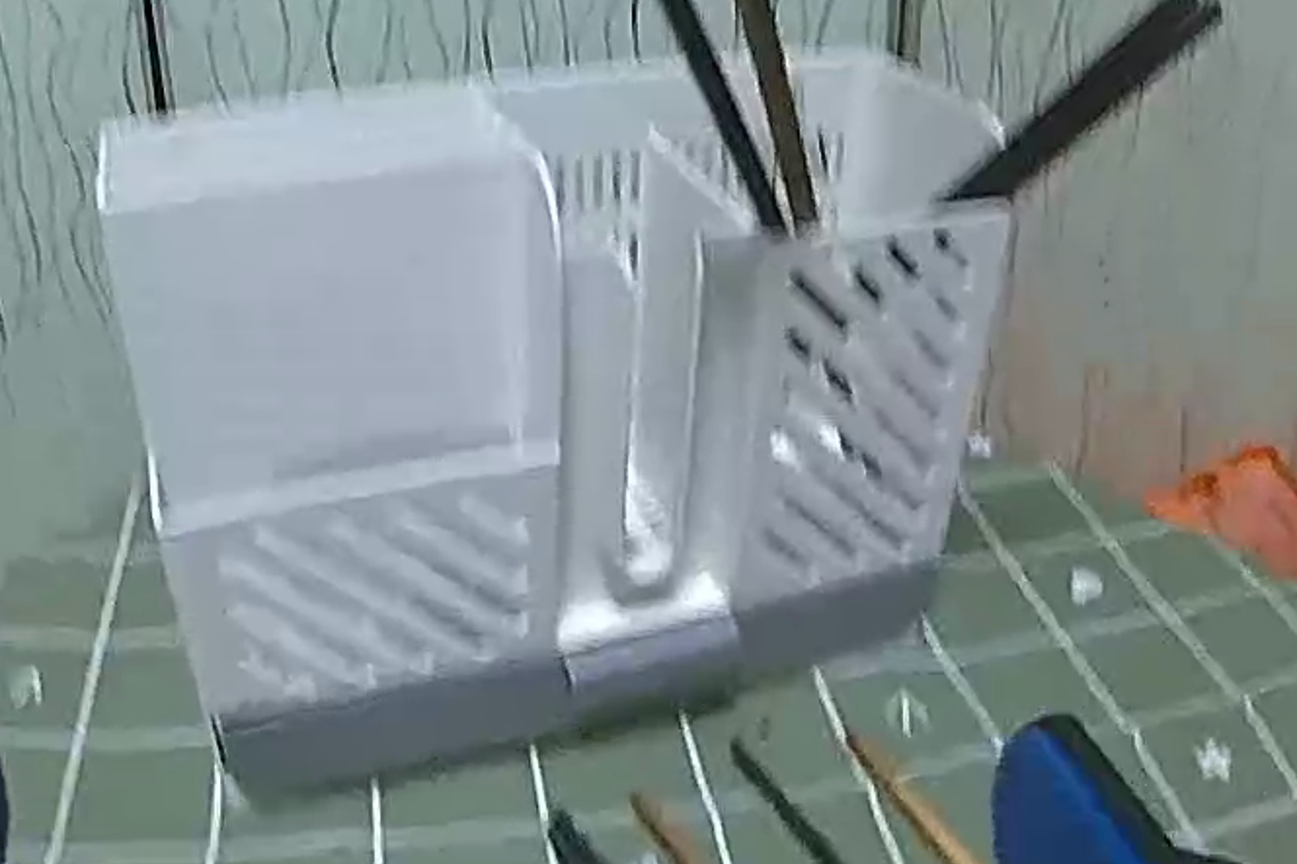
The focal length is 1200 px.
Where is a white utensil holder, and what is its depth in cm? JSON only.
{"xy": [508, 447], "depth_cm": 31.0}
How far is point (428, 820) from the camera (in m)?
0.334
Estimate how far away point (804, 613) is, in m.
0.361
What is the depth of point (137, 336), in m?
0.281
